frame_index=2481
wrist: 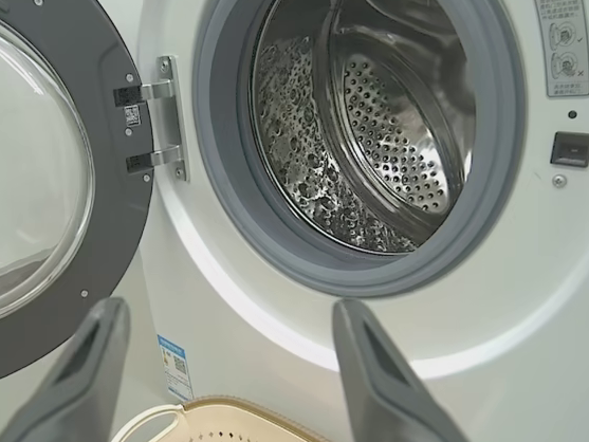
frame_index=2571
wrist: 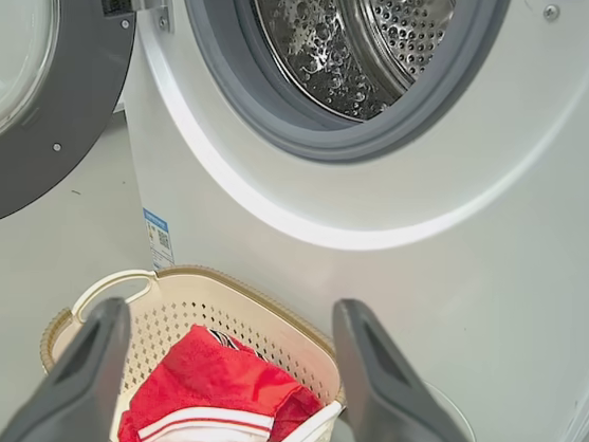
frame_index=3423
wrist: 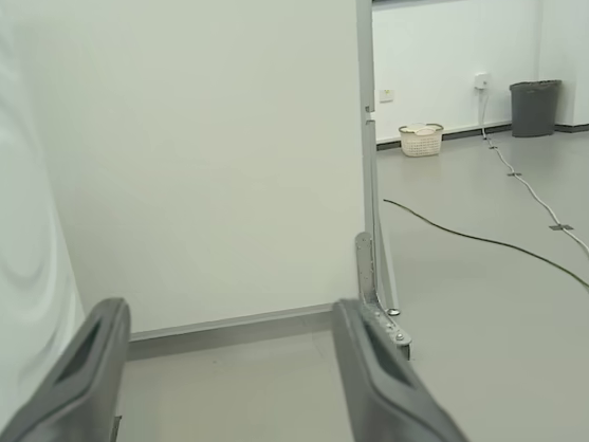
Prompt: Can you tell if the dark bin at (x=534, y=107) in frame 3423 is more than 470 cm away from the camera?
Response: Nope.

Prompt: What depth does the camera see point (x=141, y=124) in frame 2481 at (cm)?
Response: 53.3 cm.

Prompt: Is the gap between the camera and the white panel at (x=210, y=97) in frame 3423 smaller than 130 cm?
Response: Yep.

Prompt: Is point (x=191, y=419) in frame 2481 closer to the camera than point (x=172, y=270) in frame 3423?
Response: Yep.

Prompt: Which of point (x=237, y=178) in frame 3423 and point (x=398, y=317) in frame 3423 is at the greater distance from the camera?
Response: Point (x=398, y=317) in frame 3423.

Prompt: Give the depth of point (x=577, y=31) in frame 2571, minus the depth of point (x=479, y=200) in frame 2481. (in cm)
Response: -5.9 cm.

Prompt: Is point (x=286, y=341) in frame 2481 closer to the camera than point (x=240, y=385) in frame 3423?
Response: Yep.

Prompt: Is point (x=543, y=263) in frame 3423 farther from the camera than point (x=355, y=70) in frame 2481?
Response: Yep.

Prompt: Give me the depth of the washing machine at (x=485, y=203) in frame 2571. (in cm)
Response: 37.9 cm.

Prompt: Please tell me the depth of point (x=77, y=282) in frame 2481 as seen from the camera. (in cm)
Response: 49.3 cm.

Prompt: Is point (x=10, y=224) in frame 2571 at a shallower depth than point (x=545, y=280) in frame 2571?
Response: Nope.

